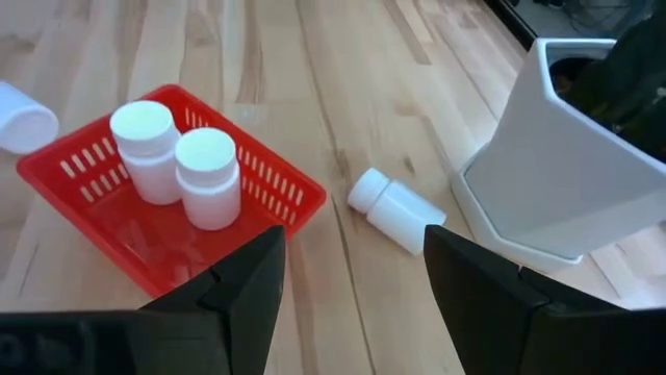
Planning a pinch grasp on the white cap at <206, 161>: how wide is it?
about 33 millimetres

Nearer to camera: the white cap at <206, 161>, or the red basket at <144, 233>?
the white cap

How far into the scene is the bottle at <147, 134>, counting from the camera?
about 204 millimetres

